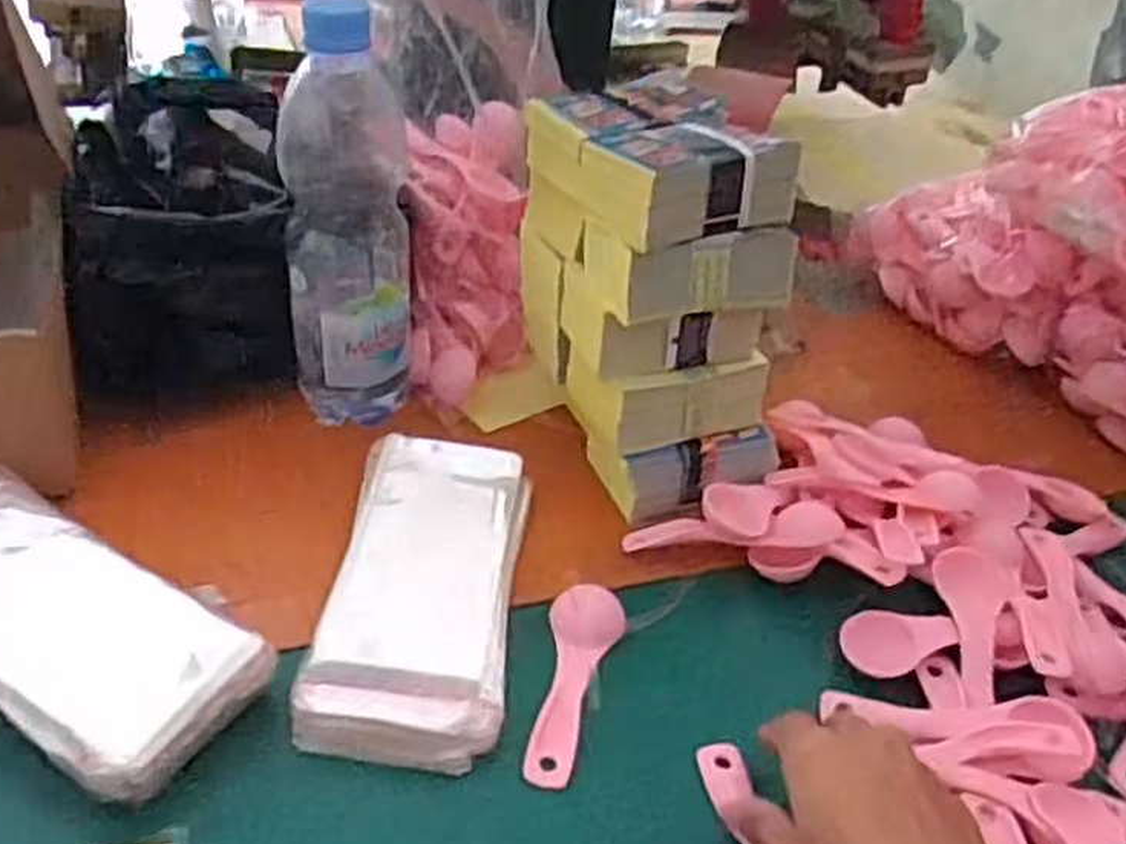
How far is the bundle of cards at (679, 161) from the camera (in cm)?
56.0
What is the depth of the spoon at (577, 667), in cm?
48.4
